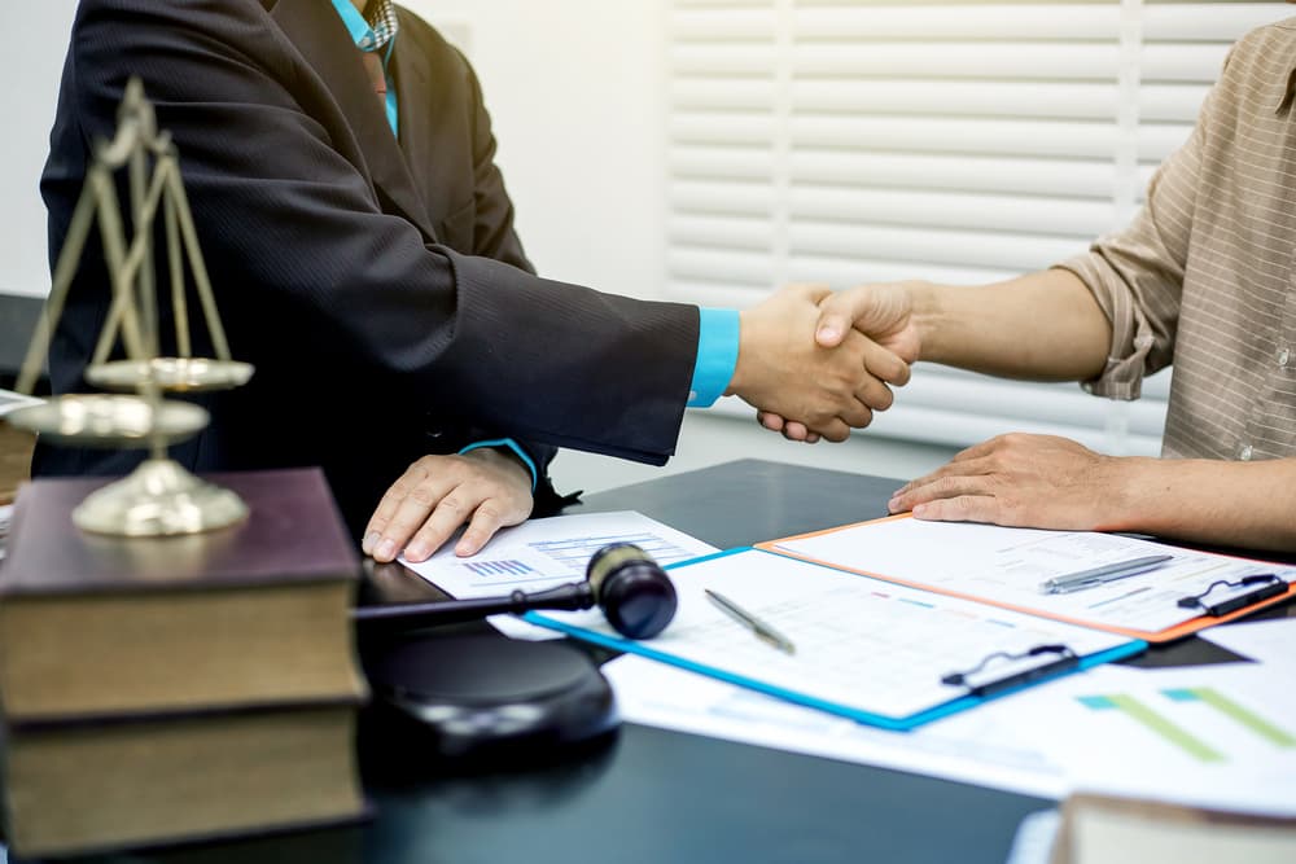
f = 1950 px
far object the sound block vs the rolled-up sleeve seen at (1146, 273): the rolled-up sleeve
real length of the sound block: 128 mm
the scale pan seen at (170, 375) overall length: 85 mm
